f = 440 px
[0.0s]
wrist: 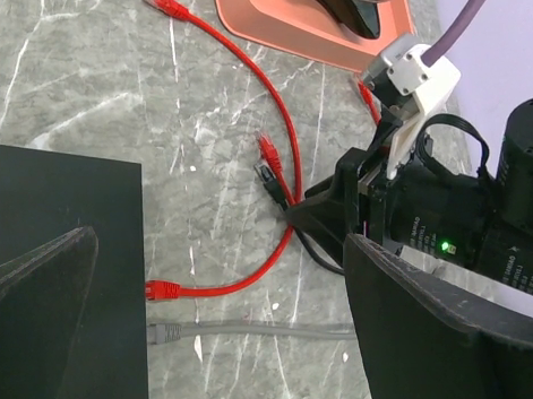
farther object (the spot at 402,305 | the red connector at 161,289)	The red connector at 161,289
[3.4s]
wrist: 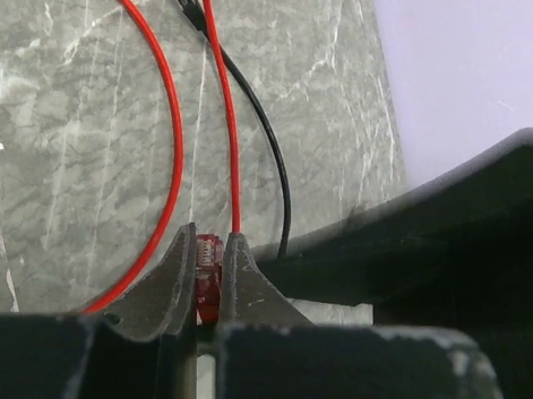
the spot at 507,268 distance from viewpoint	12.7 cm
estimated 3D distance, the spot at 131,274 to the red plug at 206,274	18.4 cm
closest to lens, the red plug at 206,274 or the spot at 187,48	The red plug at 206,274
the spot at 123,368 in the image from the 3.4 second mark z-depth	4.3 cm
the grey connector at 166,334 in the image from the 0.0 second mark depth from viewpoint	30.1 cm
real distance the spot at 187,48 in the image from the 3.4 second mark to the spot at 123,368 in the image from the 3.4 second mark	32.9 cm
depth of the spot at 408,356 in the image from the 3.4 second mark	3.3 cm
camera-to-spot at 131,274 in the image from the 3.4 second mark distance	27.3 cm
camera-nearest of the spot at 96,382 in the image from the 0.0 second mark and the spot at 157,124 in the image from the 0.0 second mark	The spot at 96,382 in the image from the 0.0 second mark
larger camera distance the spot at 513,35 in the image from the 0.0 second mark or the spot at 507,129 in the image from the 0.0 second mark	The spot at 513,35 in the image from the 0.0 second mark
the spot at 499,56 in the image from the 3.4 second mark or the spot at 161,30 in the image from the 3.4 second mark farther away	The spot at 499,56 in the image from the 3.4 second mark
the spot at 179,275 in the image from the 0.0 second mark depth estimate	33.4 cm
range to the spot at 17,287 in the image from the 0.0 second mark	9.5 cm
